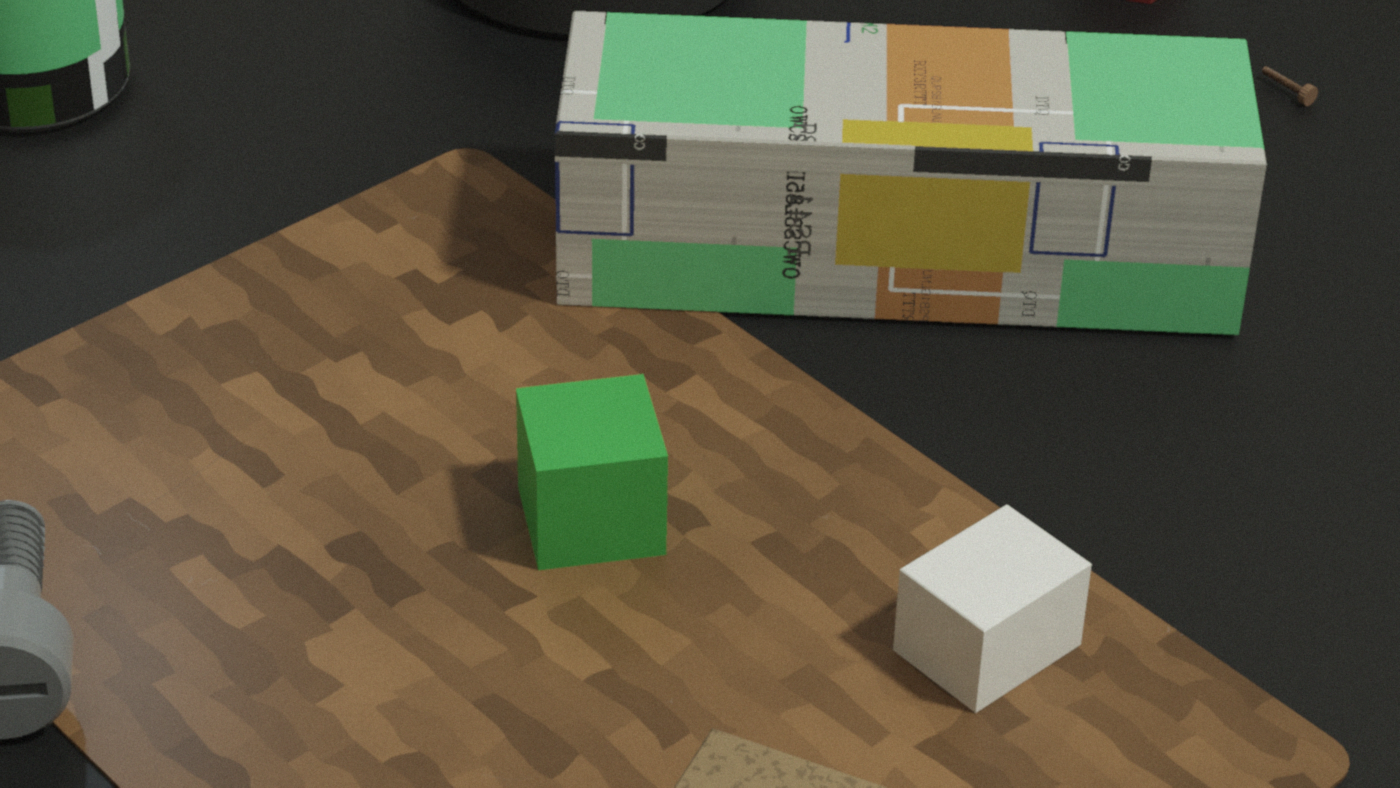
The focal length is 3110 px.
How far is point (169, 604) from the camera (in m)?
0.868
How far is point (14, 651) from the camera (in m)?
0.804
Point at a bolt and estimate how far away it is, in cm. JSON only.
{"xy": [1302, 92], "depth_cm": 107.2}
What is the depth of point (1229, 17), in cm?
112.0
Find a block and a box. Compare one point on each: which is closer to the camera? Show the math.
Block: at (991, 607), depth: about 82.8 cm
Box: at (907, 172), depth: about 93.9 cm
Depths: 82.8 < 93.9
Closer to the camera: block
